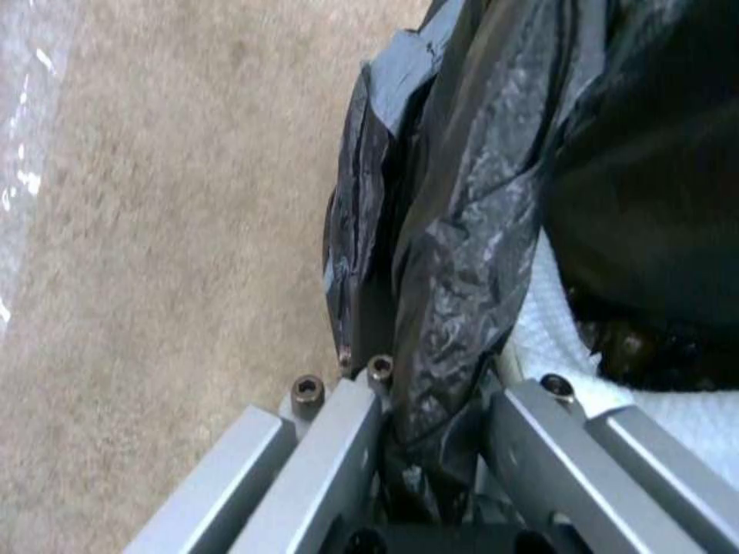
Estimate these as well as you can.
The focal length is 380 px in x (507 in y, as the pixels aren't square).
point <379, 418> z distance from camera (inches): 3.6
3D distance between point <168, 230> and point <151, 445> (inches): 5.4
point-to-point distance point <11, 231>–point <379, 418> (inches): 13.7
